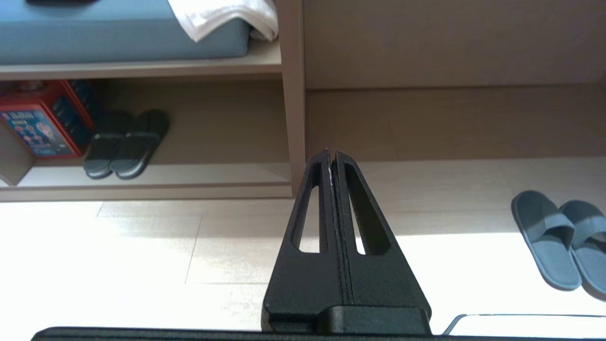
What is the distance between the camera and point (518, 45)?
3.583ft

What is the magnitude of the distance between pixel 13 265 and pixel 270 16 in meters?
0.897

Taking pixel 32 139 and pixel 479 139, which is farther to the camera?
pixel 479 139

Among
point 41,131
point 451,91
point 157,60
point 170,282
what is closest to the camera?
point 157,60

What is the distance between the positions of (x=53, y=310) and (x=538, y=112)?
5.201 feet

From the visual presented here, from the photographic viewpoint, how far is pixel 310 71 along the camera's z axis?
46.14 inches

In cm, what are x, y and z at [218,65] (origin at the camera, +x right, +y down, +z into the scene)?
(-16.6, -20.5, 59.1)

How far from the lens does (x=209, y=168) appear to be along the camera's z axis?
89.0 centimetres

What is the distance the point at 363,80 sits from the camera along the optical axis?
1207mm

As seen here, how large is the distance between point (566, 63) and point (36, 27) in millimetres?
1583

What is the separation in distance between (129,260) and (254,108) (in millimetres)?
594

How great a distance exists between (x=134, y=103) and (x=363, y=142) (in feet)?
2.696

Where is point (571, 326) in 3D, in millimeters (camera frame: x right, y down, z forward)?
(389, 225, 444)

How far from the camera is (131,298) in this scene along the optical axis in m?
0.730

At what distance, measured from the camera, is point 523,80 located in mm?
1195

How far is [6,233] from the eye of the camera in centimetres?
85.1

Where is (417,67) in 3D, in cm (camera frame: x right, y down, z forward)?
(43.0, -39.6, 116.3)

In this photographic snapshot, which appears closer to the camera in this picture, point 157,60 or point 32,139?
point 157,60

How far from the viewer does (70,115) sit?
0.884 meters

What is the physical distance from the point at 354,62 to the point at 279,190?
596 millimetres

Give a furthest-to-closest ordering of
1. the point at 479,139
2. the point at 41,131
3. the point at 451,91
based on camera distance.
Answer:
the point at 451,91
the point at 479,139
the point at 41,131

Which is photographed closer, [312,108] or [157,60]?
[157,60]

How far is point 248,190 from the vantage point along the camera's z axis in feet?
2.881
